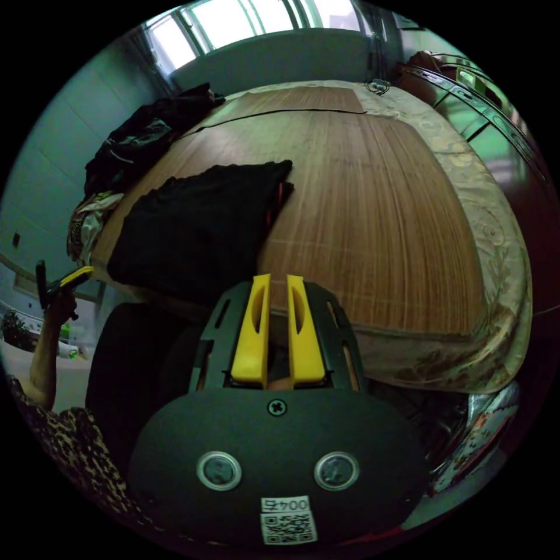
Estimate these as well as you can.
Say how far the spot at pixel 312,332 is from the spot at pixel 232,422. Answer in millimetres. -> 52 millimeters.
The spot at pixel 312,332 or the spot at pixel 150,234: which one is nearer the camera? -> The spot at pixel 312,332.
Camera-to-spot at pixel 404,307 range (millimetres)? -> 174 millimeters.
